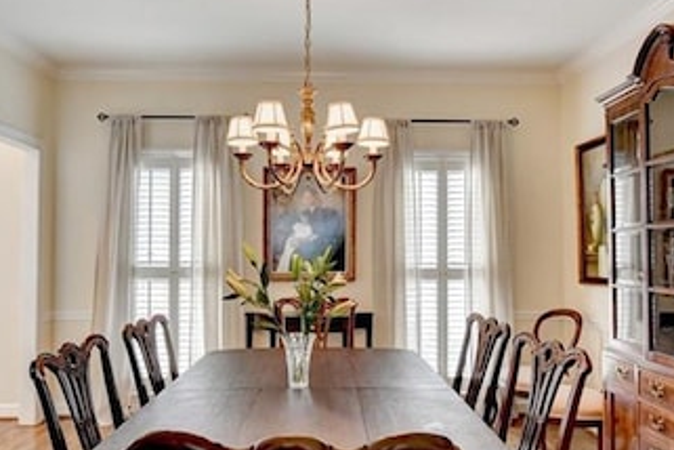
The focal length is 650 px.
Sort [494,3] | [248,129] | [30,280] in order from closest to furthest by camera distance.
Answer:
[248,129] < [494,3] < [30,280]

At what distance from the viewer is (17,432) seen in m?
4.75

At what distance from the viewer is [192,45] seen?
4634mm

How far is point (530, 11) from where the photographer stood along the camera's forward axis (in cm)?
398

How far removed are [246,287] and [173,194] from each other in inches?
109

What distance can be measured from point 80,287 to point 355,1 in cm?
310

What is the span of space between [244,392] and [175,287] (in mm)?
2695

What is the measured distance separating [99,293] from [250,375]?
2.58 metres

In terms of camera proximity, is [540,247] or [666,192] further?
[540,247]

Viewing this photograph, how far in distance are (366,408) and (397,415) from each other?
0.13m

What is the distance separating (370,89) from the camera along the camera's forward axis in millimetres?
5254

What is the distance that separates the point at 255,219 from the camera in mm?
5163

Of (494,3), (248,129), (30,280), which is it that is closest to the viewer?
(248,129)

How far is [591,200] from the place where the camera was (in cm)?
480

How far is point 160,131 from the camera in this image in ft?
17.0

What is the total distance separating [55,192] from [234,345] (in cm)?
187

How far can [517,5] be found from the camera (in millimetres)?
3874

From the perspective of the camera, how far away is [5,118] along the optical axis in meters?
4.48

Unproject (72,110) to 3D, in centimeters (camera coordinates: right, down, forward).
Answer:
(-209, -90, 525)

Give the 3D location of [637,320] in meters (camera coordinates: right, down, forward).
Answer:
(1.49, 0.48, 3.20)

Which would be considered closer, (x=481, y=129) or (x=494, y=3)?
(x=494, y=3)

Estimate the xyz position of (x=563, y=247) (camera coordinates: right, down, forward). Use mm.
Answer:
(1827, 182, 5228)

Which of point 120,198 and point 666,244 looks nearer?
point 666,244
